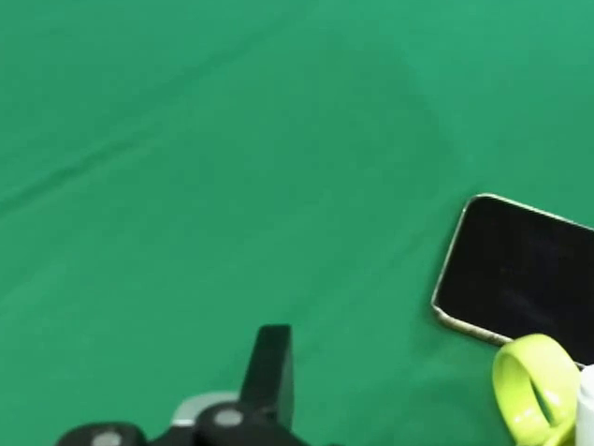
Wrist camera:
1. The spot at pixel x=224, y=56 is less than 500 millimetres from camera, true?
yes
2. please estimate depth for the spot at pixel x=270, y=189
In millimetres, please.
375 millimetres
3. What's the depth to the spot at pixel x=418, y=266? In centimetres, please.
34.8 centimetres
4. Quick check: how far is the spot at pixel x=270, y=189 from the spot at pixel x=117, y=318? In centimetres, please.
10.3 centimetres
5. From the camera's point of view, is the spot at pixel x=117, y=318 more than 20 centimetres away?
yes
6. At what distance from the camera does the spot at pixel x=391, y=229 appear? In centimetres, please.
35.9 centimetres
